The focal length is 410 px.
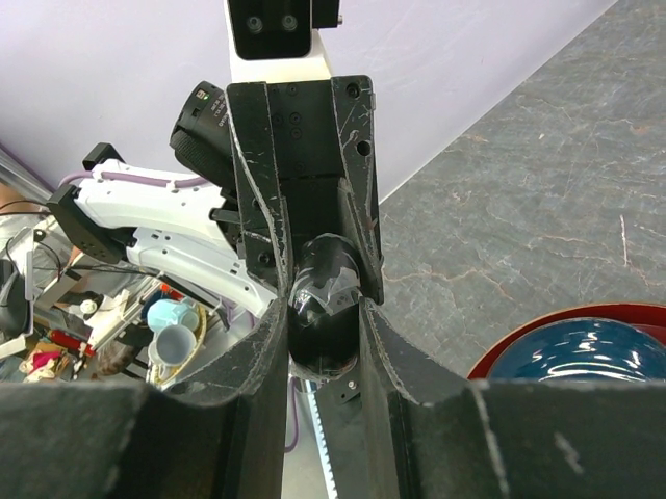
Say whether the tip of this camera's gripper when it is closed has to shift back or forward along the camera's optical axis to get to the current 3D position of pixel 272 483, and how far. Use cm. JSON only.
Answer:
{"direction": "back", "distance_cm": 6.6}

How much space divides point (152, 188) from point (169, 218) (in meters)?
0.038

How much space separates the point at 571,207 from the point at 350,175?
0.423m

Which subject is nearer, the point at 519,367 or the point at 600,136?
the point at 519,367

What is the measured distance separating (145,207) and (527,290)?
0.432m

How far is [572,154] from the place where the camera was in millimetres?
546

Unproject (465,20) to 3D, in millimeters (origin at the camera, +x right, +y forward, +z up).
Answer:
(237, 708, 405)

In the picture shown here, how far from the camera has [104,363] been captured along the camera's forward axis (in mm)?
1555

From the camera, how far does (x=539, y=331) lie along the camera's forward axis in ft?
1.311

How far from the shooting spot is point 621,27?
62.6 centimetres

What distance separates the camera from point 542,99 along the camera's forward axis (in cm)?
65.1

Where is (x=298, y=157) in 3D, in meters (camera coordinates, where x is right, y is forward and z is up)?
(-0.018, 0.220, 0.050)

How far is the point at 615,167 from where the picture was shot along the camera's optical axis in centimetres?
49.2

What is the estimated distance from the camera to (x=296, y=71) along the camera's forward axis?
223 millimetres

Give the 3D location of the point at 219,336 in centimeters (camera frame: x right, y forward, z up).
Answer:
(-24.3, 88.2, -18.7)

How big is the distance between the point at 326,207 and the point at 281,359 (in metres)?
0.138

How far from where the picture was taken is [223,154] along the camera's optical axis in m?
0.288

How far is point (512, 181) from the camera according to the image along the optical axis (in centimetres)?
59.0

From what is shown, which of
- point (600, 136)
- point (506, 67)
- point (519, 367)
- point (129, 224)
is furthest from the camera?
point (506, 67)

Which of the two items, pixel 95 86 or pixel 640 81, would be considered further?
pixel 95 86

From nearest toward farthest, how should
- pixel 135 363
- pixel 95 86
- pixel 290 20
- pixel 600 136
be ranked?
pixel 290 20 → pixel 600 136 → pixel 95 86 → pixel 135 363

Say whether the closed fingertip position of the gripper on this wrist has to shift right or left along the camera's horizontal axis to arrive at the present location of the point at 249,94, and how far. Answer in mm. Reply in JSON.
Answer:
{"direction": "left", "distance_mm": 39}

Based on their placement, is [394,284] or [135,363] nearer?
[394,284]

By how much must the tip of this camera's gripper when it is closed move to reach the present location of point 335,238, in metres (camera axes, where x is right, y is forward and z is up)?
(0.004, 0.022, 0.026)

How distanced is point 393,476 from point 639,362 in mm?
364

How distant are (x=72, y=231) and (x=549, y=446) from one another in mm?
524

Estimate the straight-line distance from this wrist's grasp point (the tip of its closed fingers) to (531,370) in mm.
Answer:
315
